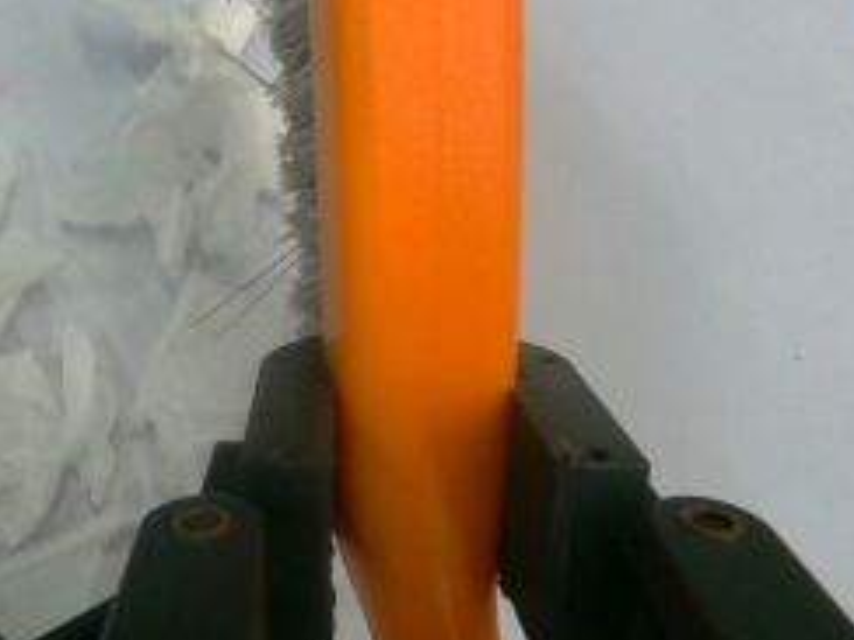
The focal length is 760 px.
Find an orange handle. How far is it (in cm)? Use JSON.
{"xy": [411, 1], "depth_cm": 8.0}
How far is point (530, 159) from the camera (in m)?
0.234
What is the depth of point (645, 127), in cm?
23.8
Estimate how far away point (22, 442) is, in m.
0.193
